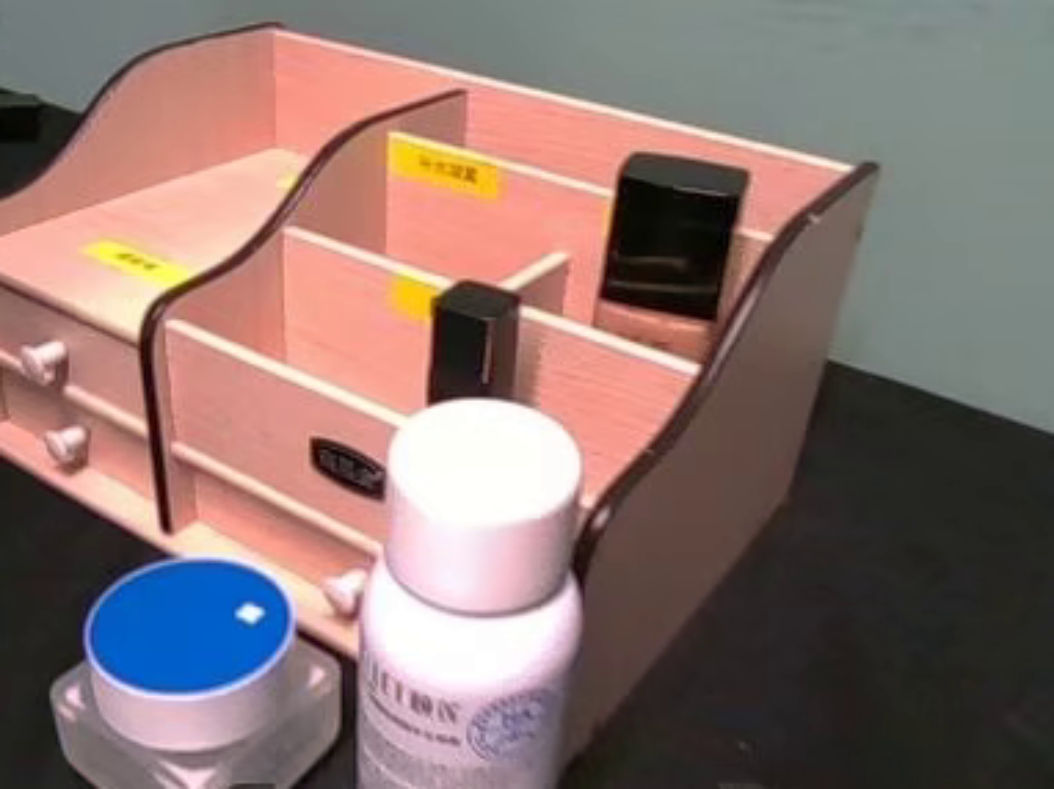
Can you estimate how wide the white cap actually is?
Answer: About 3.3 cm
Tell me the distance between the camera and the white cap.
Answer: About 19.2 cm
